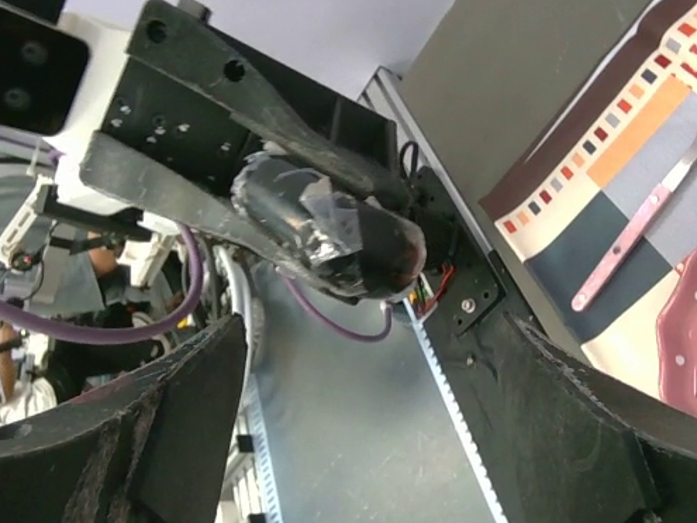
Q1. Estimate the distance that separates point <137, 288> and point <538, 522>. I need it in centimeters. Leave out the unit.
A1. 155.4

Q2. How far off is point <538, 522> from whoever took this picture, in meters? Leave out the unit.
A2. 0.106

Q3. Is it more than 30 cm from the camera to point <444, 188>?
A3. Yep.

